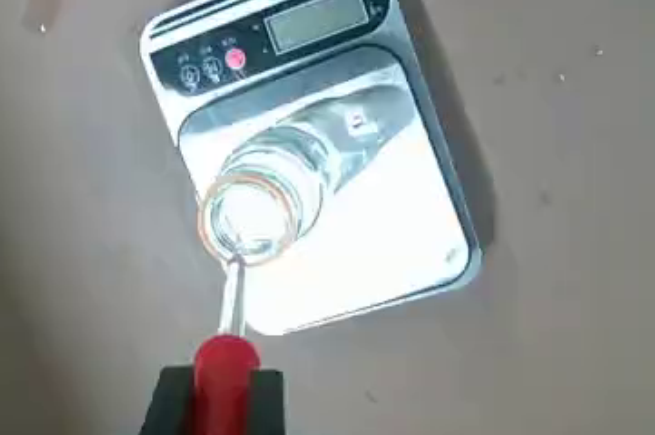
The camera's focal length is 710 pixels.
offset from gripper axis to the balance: 3 cm to the right, then 9 cm up.
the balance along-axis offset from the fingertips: 25 cm.
